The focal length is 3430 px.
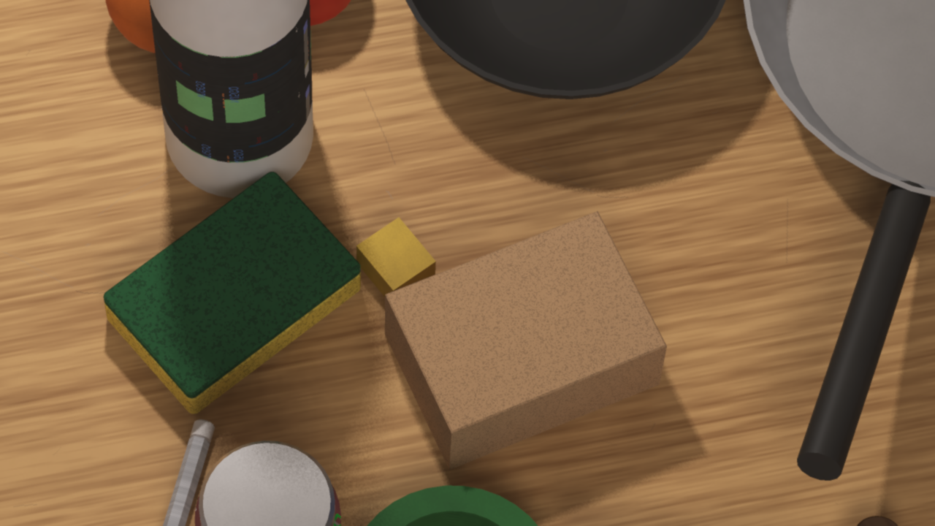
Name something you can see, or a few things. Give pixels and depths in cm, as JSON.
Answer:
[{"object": "block", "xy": [394, 258], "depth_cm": 170.8}]

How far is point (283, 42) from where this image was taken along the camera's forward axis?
1615 millimetres

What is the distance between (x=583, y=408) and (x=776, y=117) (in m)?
0.197

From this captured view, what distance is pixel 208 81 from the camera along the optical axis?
1.631m

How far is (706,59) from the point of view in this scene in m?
1.783

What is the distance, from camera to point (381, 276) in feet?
5.589

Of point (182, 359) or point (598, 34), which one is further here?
point (598, 34)

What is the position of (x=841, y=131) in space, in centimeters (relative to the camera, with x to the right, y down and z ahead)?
(19.2, -6.8, 176.3)

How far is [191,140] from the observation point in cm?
169.7

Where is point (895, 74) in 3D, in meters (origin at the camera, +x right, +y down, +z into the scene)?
(0.222, -0.098, 1.778)

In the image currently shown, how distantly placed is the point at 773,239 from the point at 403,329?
0.682ft

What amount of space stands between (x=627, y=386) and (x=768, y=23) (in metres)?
0.214

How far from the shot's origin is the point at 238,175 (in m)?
1.719

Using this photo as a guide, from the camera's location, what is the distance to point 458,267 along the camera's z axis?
1.675 metres

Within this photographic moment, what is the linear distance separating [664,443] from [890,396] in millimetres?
117

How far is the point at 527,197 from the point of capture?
68.76 inches
